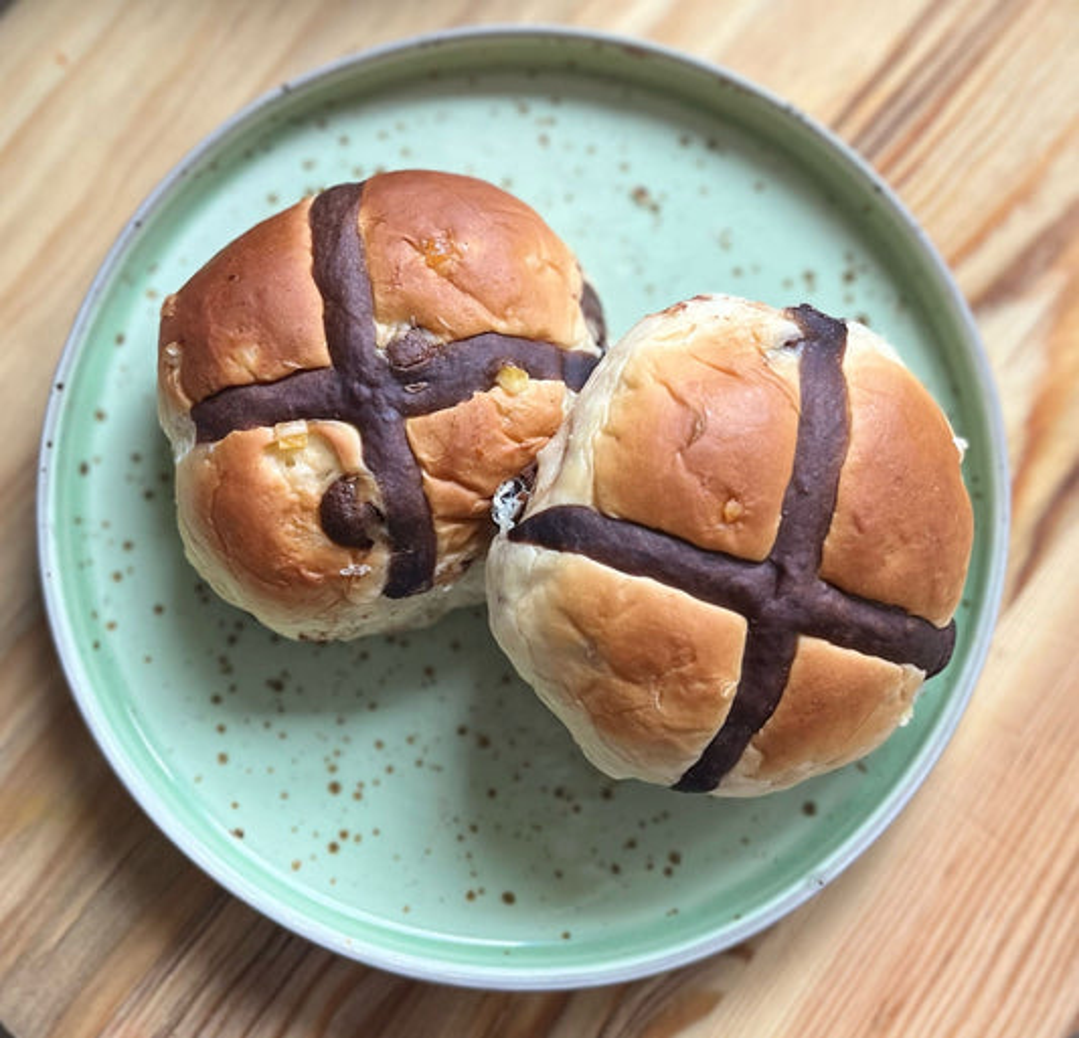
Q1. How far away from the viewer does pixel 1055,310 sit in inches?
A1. 12.3 inches

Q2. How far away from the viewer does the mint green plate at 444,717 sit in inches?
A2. 11.7 inches

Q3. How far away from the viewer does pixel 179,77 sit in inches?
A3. 12.1 inches

